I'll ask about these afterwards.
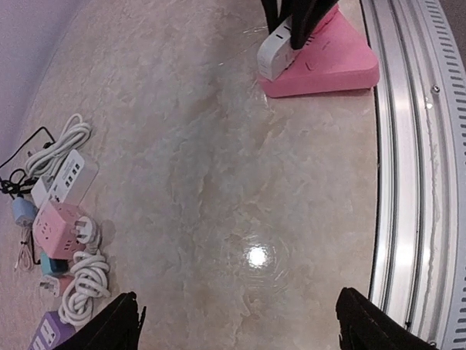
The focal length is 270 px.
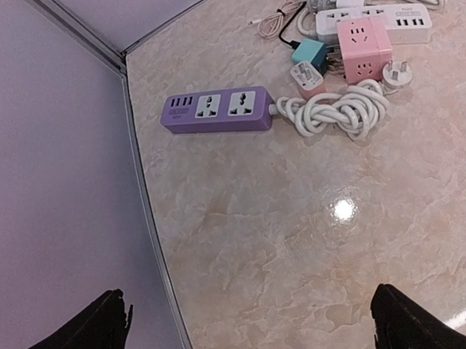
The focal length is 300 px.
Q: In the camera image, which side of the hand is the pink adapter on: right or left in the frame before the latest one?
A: left
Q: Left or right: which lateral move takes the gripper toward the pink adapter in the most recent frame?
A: right
